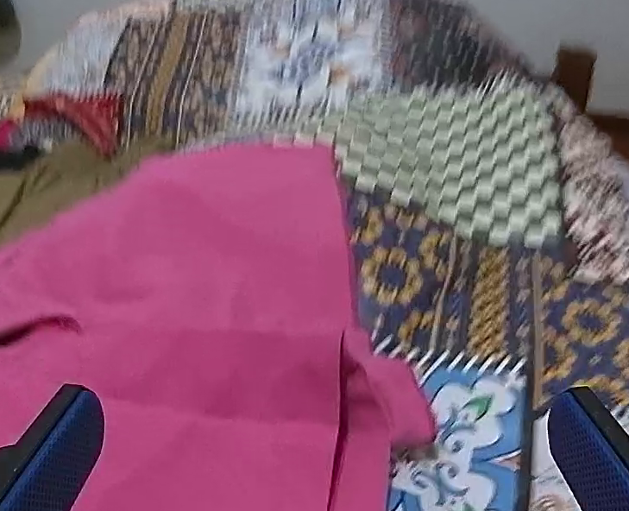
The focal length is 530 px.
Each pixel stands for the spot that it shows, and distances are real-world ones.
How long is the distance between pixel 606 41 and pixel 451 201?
134.4 cm

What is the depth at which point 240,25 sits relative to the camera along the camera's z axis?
712 millimetres

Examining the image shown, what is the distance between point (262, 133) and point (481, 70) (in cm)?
25.7

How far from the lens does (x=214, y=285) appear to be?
32.8cm

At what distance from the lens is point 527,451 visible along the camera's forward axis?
27.4cm

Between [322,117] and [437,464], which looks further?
[322,117]

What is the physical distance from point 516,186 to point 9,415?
16.12 inches

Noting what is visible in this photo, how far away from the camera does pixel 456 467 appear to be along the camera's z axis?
10.95 inches

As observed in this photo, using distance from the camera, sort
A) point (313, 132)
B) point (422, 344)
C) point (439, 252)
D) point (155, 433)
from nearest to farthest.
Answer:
point (155, 433), point (422, 344), point (439, 252), point (313, 132)

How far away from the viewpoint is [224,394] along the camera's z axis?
252 millimetres

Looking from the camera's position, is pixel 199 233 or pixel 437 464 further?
pixel 199 233

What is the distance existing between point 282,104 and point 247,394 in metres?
0.422

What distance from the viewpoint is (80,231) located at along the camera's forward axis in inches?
13.89

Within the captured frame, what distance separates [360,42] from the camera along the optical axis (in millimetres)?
625

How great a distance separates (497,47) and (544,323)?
353mm

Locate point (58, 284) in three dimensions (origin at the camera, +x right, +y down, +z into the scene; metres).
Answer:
(-0.167, 0.019, 0.321)

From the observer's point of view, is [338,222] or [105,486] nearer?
[105,486]

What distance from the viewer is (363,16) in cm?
65.3

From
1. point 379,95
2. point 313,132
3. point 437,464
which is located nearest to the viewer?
point 437,464

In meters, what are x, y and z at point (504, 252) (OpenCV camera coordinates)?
(0.151, -0.002, 0.406)

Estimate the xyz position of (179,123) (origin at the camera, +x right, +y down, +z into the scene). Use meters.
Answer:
(-0.170, -0.165, 0.641)

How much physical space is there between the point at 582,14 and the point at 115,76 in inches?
52.25

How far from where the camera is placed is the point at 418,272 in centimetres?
37.1
